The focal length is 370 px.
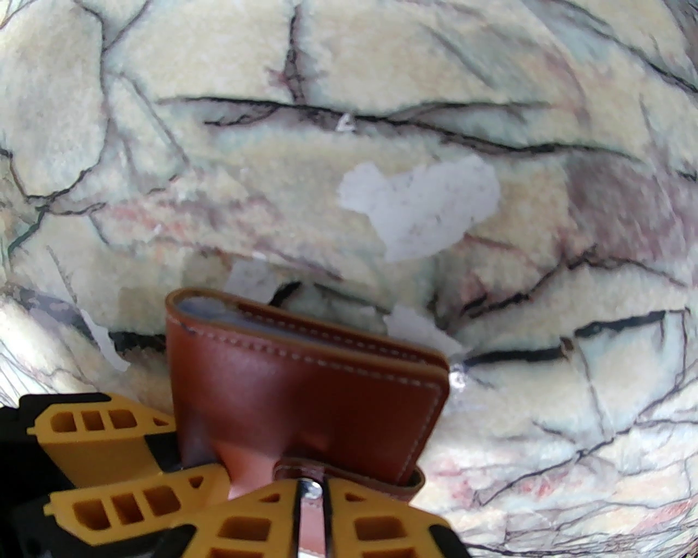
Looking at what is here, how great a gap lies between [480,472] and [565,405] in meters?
0.04

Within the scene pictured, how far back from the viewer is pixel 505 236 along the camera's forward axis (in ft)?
0.25

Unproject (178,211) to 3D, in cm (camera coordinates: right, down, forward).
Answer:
(-3.8, -1.9, 9.4)

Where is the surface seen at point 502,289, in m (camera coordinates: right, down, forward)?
(0.045, 0.002, 0.079)

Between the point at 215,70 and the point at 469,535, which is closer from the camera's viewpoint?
the point at 215,70

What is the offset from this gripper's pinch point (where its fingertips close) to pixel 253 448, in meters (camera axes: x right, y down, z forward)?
(-0.020, -0.001, 0.007)

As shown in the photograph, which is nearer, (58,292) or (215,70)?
(215,70)

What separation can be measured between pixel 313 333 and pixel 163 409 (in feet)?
0.26

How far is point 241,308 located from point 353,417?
0.04 m

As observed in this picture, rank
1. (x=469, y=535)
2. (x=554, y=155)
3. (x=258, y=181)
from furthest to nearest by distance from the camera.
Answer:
(x=469, y=535), (x=258, y=181), (x=554, y=155)

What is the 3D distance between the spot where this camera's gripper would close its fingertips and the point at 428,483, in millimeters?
45

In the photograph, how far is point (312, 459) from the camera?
0.09 m

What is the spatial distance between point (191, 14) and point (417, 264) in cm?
8.9

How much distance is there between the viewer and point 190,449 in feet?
0.36

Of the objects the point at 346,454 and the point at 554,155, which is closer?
the point at 554,155

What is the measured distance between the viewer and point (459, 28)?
0.199ft

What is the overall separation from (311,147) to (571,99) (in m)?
0.06

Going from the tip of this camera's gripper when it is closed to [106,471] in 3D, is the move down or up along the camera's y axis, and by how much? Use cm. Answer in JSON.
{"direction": "down", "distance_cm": 1.9}

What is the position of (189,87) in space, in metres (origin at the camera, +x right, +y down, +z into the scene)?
(-0.033, -0.051, 0.081)

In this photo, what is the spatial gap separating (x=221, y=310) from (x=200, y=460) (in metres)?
0.06

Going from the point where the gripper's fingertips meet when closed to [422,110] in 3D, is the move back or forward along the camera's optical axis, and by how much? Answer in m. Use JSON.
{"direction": "back", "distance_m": 0.019}

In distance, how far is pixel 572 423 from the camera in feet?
0.28

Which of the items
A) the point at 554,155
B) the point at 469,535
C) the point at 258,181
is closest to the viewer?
the point at 554,155

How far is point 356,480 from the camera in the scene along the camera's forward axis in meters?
0.09

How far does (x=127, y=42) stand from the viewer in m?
0.08

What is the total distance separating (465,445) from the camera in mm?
97

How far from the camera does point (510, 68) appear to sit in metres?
0.06
